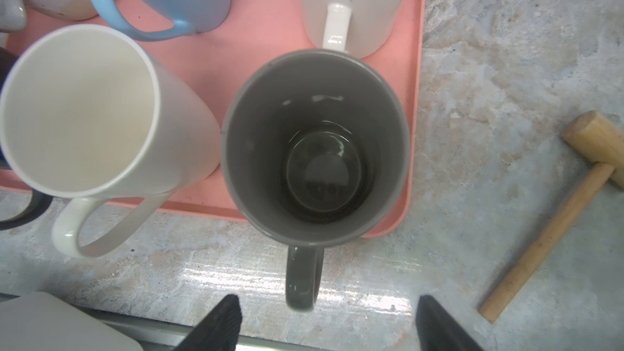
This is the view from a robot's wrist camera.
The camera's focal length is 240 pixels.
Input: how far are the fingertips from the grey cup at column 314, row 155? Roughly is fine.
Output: Around 13 cm
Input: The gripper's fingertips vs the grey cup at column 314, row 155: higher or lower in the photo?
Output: Lower
